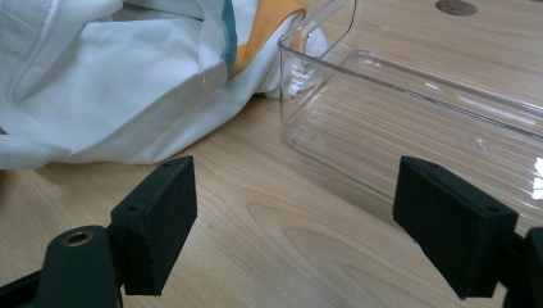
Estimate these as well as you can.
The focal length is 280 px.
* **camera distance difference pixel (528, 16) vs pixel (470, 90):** 8.7cm
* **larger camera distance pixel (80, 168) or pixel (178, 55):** pixel (178, 55)
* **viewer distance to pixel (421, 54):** 28.8cm
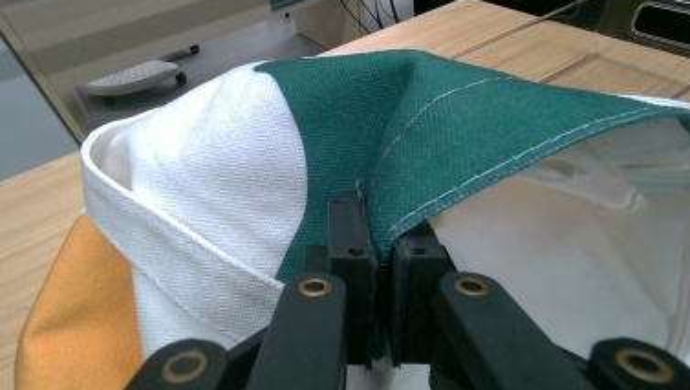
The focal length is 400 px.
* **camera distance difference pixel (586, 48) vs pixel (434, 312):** 42.1cm
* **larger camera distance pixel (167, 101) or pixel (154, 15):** pixel (167, 101)
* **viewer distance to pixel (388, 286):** 8.7cm
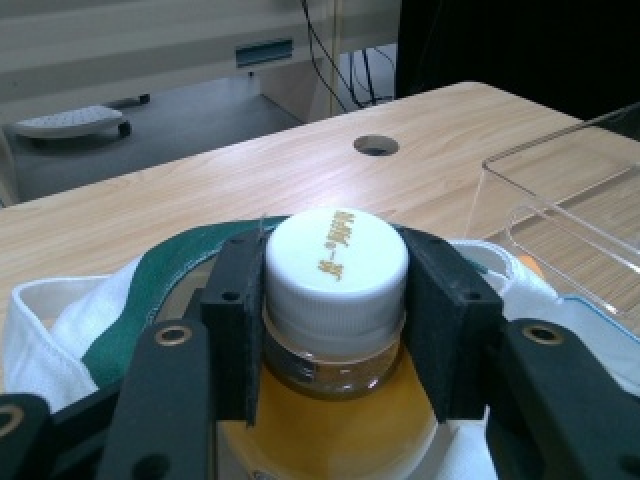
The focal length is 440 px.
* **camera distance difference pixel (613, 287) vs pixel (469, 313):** 25.0cm
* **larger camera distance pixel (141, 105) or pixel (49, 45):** pixel (141, 105)
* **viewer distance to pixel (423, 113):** 54.8cm
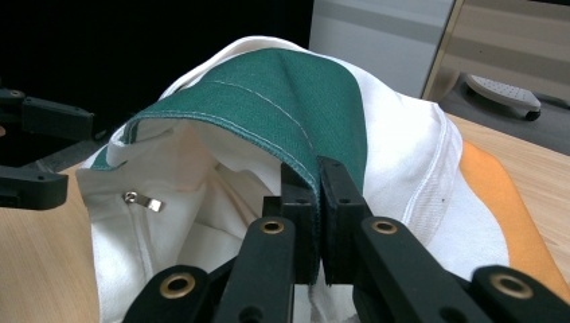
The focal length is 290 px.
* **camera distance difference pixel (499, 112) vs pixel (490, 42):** 44.6cm
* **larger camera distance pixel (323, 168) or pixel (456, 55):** pixel (456, 55)
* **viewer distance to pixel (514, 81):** 120.6cm
